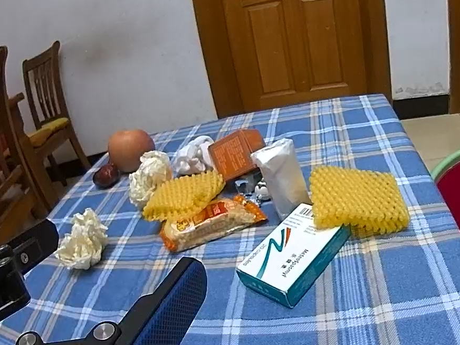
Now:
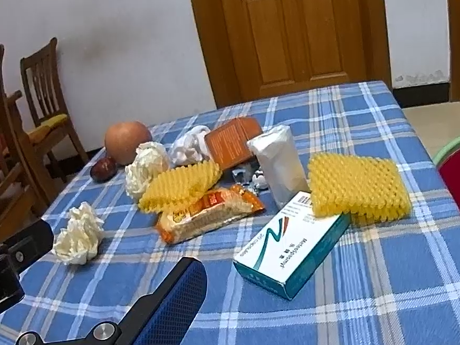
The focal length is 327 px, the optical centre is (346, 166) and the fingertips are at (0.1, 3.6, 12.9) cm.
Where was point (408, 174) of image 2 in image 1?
[406, 187]
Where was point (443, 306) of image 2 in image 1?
[439, 315]
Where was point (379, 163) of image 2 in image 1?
[378, 177]
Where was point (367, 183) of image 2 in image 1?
[367, 197]
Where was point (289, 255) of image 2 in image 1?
[291, 264]
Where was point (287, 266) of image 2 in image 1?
[288, 276]
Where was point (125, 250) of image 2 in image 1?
[129, 256]
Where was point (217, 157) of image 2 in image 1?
[221, 168]
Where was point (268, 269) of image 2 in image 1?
[271, 278]
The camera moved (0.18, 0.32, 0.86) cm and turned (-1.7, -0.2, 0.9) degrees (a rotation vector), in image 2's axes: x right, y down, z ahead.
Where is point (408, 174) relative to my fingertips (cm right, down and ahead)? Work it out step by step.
Same point in image 1: (406, 187)
Lens distortion: small
Without the rotation = (406, 187) rotated by (1.7, 0.2, -0.9) degrees = (407, 176)
Parallax in y = 176 - 174 = 2 px, too small to triangulate
Depth ≈ 31.2 cm
Right of the camera = (x - centre x) · depth / focal length = (408 - 346) · 31.2 / 327 = 5.9 cm
Down from the camera = (y - centre y) · depth / focal length = (174 - 166) · 31.2 / 327 = 0.8 cm
Offset = (right, down, depth) - fingertips = (5.9, 0.8, 31.2) - (0.1, 3.6, 12.9) = (5.8, -2.8, 18.3) cm
Between the fingers? no
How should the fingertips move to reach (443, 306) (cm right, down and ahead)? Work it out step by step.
Same point in image 1: (439, 315)
Lens distortion: too large to triangulate
Depth ≈ 18.6 cm
Right of the camera ≈ 6.1 cm
Down from the camera ≈ 8.8 cm
Offset = (right, down, depth) - fingertips = (6.1, 8.8, 18.6) - (0.1, 3.6, 12.9) = (6.0, 5.2, 5.7) cm
Between the fingers? no
